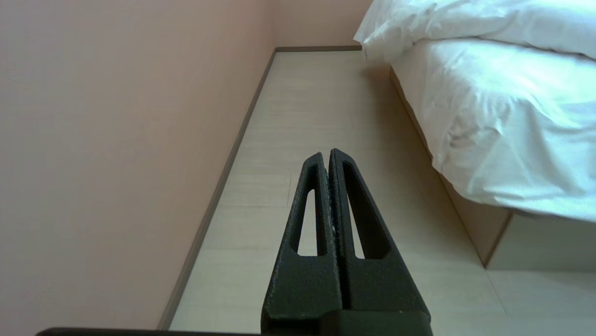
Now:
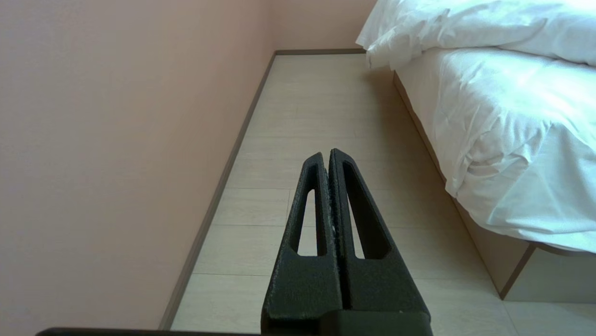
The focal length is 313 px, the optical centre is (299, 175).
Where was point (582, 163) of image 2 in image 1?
[546, 134]
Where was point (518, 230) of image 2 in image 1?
[495, 197]
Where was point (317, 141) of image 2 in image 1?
[316, 131]
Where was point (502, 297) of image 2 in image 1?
[485, 266]
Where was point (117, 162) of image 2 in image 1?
[139, 136]
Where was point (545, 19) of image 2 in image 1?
[517, 11]
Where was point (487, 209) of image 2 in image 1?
[467, 178]
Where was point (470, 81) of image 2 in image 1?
[453, 66]
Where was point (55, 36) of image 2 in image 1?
[93, 22]
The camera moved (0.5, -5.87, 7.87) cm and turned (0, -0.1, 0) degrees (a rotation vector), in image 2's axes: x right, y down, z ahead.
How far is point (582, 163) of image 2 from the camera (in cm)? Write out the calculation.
In image 1: (546, 134)
Lens distortion: small
Without the rotation = (546, 134) rotated by (0, 0.1, 0) degrees = (547, 134)
Parallax in x = 547 - 582 = -35 px
Pixels from centre = 547 - 299 = 248 px
Depth = (focal length * move right - pixels from centre * move ahead) / parallax = (313 * 0.5 - 248 * 7.87) / (-35) = (156.5 - 1951.76) / (-35) = -1795.26 / (-35) = 51.3 cm
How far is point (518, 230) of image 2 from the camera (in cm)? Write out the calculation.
In image 1: (495, 197)
Lens distortion: small
Without the rotation = (495, 197) rotated by (0, 0.1, 0) degrees = (496, 197)
Parallax in y = 197 - 230 = -33 px
Pixels from centre = 197 - 175 = 22 px
Depth = (focal length * move down - pixels from centre * move ahead) / parallax = (313 * (-5.87) - 22 * 7.87) / (-33) = (-1837.31 - 173.14) / (-33) = -2010.45 / (-33) = 60.9 cm
